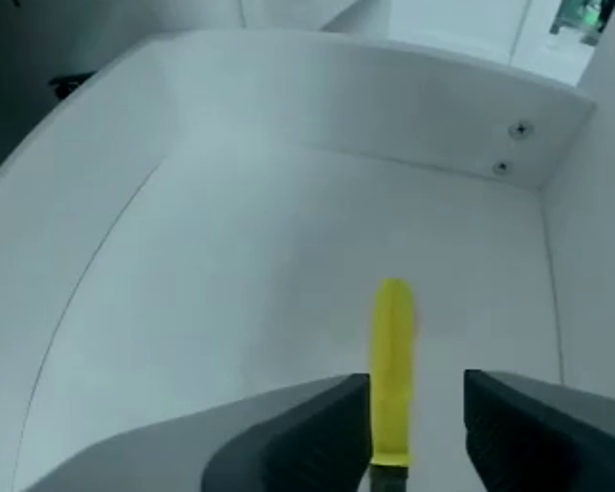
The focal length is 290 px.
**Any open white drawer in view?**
Yes

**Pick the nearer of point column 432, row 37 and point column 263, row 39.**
point column 263, row 39

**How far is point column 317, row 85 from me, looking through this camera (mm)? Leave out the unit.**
164

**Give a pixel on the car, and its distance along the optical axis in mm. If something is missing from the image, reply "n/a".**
n/a

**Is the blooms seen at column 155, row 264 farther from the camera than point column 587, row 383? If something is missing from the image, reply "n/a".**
n/a

